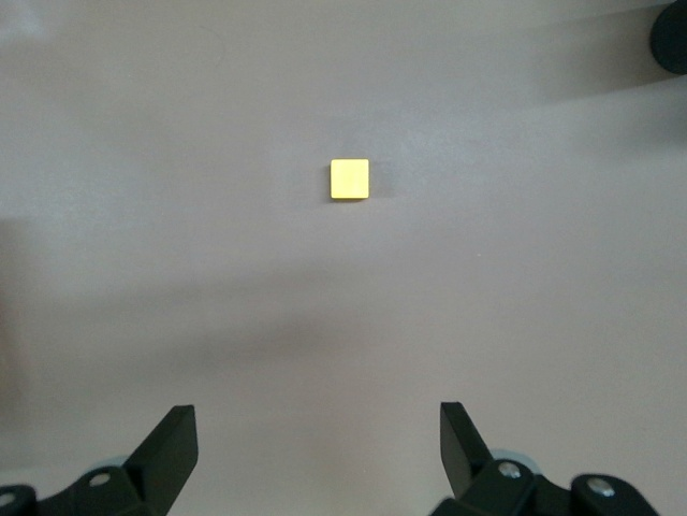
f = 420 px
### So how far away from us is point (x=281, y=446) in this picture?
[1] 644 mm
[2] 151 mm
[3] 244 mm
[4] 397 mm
1

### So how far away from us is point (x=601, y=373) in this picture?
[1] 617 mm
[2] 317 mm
1

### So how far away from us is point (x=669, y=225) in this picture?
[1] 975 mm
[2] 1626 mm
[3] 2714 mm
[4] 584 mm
4

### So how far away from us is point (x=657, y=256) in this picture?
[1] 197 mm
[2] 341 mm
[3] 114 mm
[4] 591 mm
4

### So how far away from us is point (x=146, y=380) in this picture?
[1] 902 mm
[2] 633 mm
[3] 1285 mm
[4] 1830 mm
2

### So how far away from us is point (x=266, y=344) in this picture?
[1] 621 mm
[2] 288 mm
1

